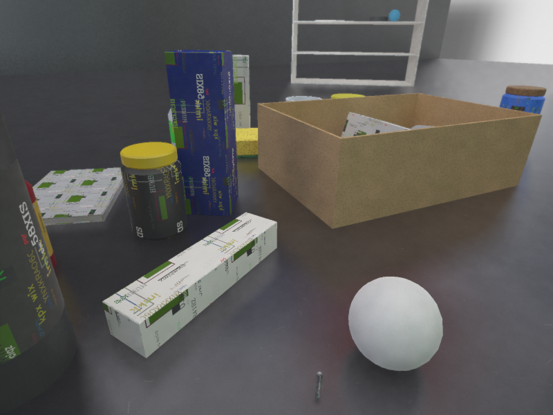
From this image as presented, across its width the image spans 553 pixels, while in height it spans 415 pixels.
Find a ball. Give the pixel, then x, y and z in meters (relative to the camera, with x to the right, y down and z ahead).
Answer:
[395,324], at (0.079, 0.077, 0.229)

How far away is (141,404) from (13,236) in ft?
0.446

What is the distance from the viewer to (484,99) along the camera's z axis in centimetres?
146.8

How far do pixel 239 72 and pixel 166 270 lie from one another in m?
0.582

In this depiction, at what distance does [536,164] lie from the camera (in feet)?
2.309

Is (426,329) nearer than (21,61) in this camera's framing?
Yes

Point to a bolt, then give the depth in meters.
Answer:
(318, 387), 0.243 meters

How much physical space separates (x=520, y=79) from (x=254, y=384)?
8.986 ft

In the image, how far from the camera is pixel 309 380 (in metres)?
0.252

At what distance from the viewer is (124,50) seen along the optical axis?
8.221 feet

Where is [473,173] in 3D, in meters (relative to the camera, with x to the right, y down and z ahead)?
(0.303, -0.052, 0.534)

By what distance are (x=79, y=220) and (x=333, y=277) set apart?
342 mm

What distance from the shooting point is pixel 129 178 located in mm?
387

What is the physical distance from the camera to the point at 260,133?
62.4 centimetres

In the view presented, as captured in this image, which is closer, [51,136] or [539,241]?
[539,241]

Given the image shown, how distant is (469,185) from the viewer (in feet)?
1.775

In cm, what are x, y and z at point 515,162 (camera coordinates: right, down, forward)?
(39.2, -7.3, 56.9)

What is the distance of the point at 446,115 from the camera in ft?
2.294

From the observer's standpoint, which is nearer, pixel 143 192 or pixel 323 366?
pixel 323 366

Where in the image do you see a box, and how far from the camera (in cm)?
[187, 283], 29.4 cm
